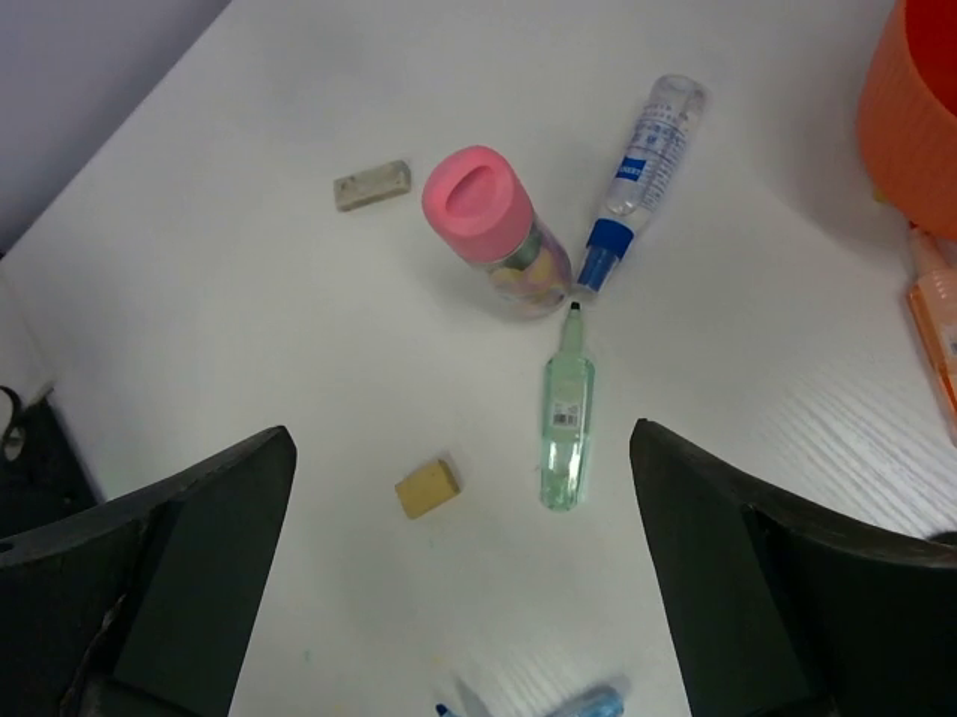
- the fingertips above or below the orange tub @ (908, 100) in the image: Below
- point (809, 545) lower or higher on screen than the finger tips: Lower
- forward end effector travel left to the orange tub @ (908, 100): 15.5 centimetres
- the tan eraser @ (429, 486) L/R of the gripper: Left
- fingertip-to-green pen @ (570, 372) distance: 18.5 centimetres
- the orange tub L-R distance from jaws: 18.1 centimetres to the right
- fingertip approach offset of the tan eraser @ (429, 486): 8.4 centimetres
